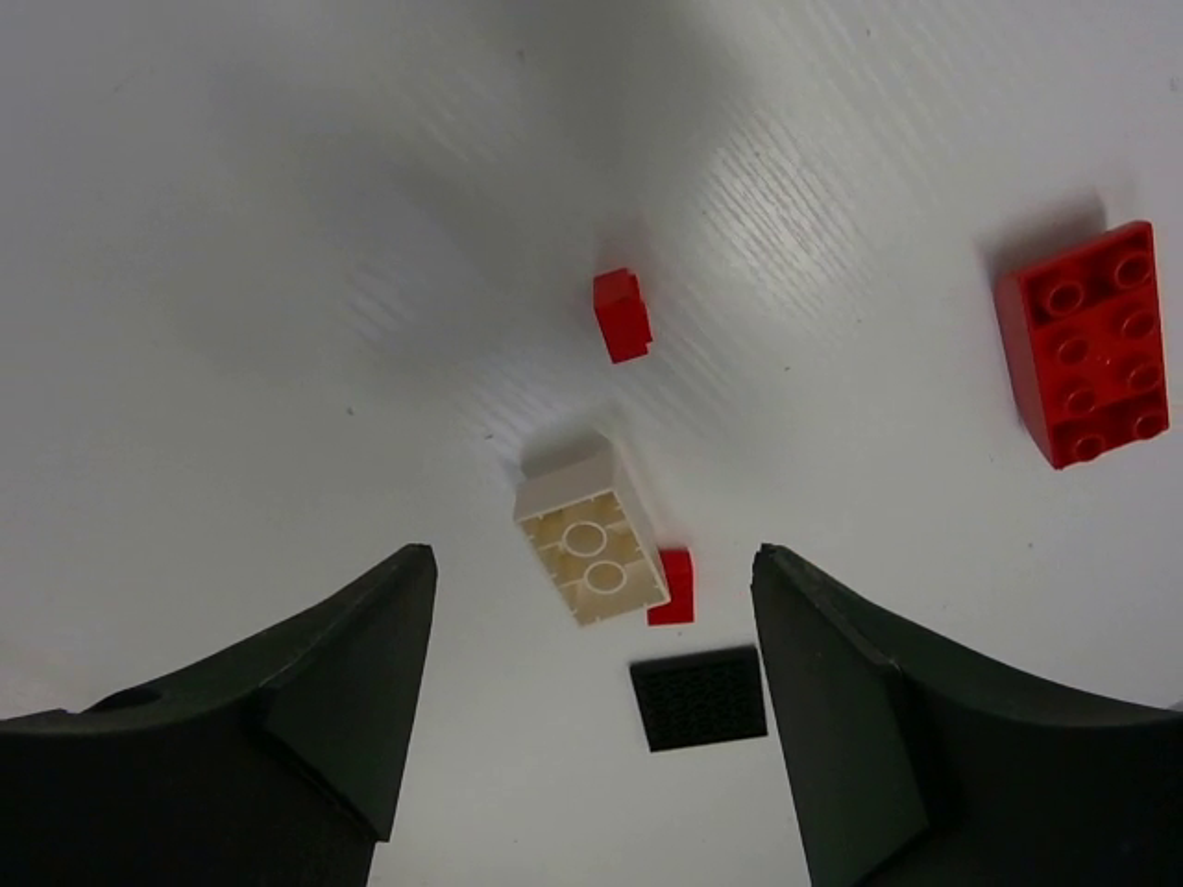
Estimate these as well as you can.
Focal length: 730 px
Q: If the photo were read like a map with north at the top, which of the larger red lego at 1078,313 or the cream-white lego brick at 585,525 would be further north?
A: the larger red lego
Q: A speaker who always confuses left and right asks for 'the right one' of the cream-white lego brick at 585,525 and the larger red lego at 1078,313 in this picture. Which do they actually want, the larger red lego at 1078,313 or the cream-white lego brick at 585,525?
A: the cream-white lego brick
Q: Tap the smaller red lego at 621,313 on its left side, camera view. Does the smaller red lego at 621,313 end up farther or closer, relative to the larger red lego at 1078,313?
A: closer
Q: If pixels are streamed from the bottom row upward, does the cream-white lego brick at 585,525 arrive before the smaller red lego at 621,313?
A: yes
